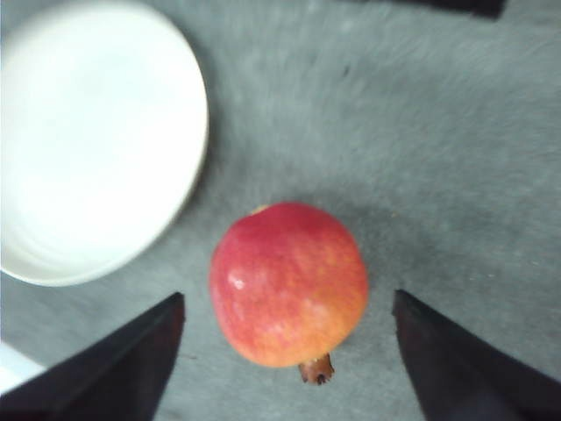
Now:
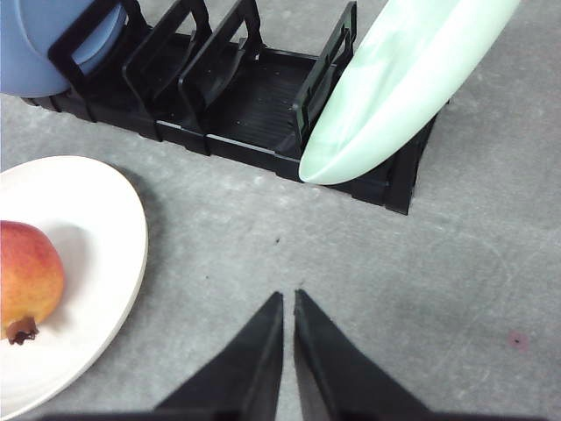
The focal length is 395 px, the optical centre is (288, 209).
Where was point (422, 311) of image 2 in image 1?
[522, 123]
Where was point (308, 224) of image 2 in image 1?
[380, 48]
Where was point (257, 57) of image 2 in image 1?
out of view
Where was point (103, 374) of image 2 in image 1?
[190, 226]
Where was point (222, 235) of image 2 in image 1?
[282, 74]
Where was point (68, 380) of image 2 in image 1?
[161, 231]
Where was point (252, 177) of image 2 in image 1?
[306, 3]
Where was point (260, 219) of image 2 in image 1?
[323, 50]
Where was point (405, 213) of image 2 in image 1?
[497, 17]
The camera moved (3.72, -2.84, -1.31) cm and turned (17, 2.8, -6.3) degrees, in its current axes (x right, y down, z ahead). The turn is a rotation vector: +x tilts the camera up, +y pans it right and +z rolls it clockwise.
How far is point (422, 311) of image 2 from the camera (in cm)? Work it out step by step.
In image 1: (522, 123)
Lens distortion: small
Without the rotation = (522, 123) rotated by (-17, -2.8, 6.3) degrees = (496, 266)
Parallax in x = 496 - 422 = 74 px
Pixels from centre = 496 - 288 = 208 px
Depth = (focal length × move right - pixels from centre × move ahead) / parallax = (395 × 3.72 - 208 × (-1.31)) / 74 = (1469.4 - (-272.48)) / 74 = 1741.88 / 74 = 23.5 cm
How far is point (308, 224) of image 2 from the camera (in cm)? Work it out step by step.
In image 1: (380, 48)
Lens distortion: small
Without the rotation = (380, 48) rotated by (-17, -2.8, 6.3) degrees = (364, 183)
Parallax in x = 364 - 308 = 56 px
Pixels from centre = 364 - 288 = 76 px
Depth = (focal length × move right - pixels from centre × move ahead) / parallax = (395 × 3.72 - 76 × (-1.31)) / 56 = (1469.4 - (-99.56)) / 56 = 1568.96 / 56 = 28.0 cm
